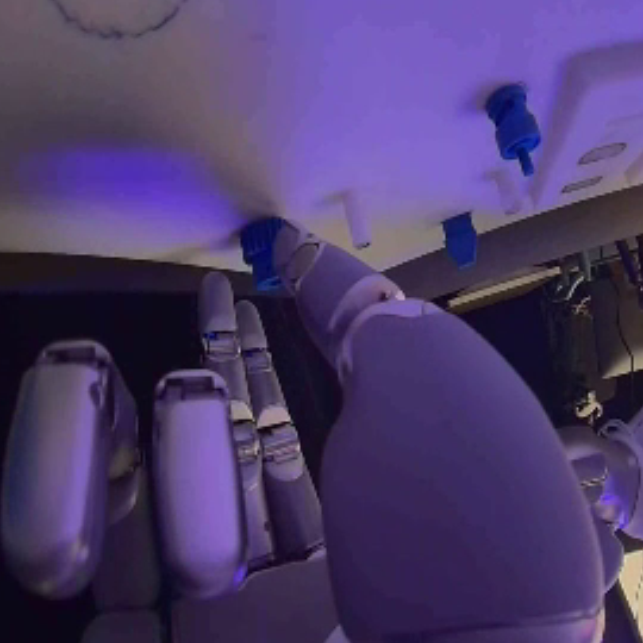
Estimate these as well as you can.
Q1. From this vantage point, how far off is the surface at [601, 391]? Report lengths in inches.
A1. 61.7

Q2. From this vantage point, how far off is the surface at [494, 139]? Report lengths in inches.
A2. 4.3

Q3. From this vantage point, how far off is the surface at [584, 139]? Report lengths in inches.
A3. 3.8

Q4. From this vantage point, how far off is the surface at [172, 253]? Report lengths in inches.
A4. 5.1

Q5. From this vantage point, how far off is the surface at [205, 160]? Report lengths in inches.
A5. 3.3

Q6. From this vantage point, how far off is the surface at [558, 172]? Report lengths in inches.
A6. 4.9

